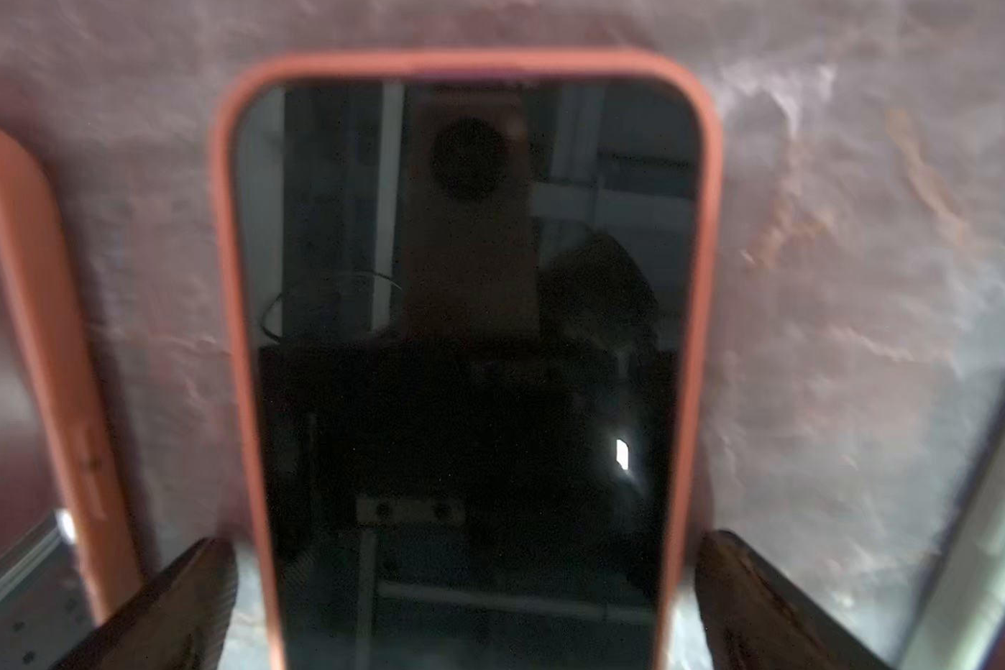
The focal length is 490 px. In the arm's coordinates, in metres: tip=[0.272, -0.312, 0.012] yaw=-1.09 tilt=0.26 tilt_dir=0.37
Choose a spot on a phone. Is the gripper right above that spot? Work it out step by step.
Phone: pixel (467, 209)
Where the gripper would land: (465, 556)
Offset right in the image ≈ 0.000 m
Offset up in the image ≈ 0.063 m
Image right, in the arm's axes = (cos(yaw), sin(yaw)) = (cos(-1.09), sin(-1.09)) = (0.462, -0.887)
Image up, in the arm's axes = (-sin(yaw), cos(yaw)) = (0.887, 0.462)
Move = offset right × image right + offset up × image up = 0.000 × (0.462, -0.887) + 0.063 × (0.887, 0.462) = (0.056, 0.029) m
Goal = tip + move = (0.272, -0.312) + (0.056, 0.029) = (0.328, -0.283) m
Distance to move = √(0.056² + 0.029²) = 0.063 m
Lined up (within 0.02 m)? 0.063 ≥ 0.02, so no
